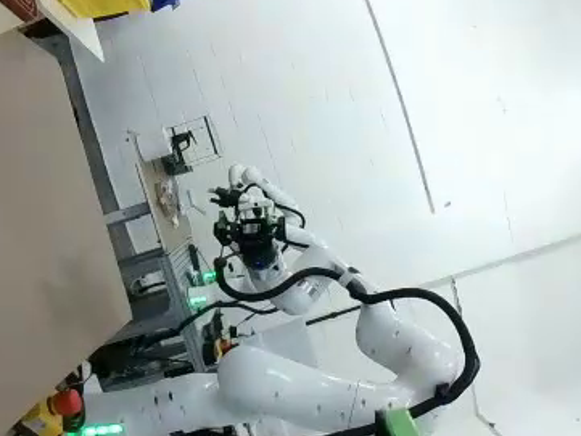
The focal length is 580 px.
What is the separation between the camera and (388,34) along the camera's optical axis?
4452 mm

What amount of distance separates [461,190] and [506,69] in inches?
41.98

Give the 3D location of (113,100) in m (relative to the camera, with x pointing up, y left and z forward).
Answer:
(0.968, 1.392, 4.489)

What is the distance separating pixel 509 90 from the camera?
176.86 inches

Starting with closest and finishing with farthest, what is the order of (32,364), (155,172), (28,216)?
(32,364) < (28,216) < (155,172)

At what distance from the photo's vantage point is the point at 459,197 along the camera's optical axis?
4.605m

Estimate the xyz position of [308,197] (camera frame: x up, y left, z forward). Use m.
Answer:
(0.167, -0.142, 4.621)

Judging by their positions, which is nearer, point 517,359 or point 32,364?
point 32,364

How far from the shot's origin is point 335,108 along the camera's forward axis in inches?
179.35

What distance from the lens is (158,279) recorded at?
3.178 meters

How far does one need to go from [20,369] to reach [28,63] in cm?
60.2

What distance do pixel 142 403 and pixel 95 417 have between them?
0.305 feet

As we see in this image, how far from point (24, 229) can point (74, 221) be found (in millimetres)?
227

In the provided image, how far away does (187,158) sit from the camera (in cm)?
297.8

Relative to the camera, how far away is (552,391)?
4658 mm

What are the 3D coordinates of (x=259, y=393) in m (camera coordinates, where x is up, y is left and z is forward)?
(-0.304, 0.050, 0.983)

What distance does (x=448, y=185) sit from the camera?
15.088ft

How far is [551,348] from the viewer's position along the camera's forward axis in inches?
184.55

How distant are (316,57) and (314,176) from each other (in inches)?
37.00

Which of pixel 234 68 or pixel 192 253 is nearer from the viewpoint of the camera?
pixel 192 253

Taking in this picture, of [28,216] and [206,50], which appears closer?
[28,216]

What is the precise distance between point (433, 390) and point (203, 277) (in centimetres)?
230.6

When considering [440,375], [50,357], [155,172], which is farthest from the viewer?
[155,172]
